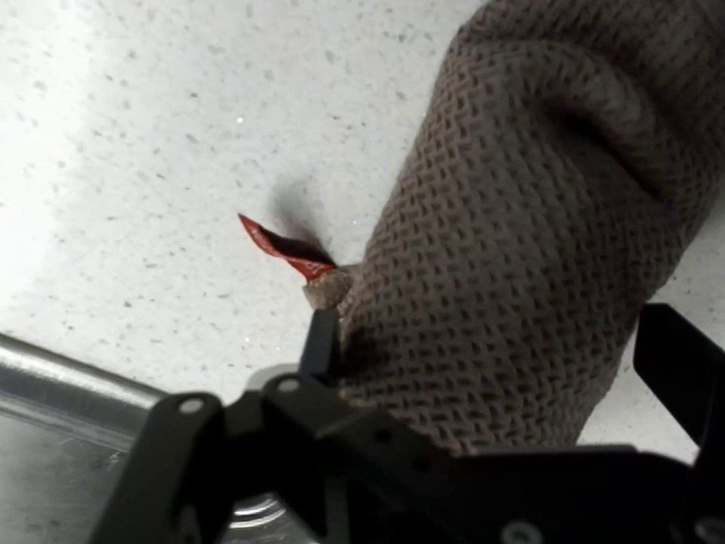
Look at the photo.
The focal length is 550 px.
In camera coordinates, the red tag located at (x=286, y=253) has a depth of 20 cm.
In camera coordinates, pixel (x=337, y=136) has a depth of 18 cm.
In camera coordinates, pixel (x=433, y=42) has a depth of 16 cm.
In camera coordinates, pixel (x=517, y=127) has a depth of 13 cm.
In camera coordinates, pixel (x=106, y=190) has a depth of 19 cm.
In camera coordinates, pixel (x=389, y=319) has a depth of 14 cm.
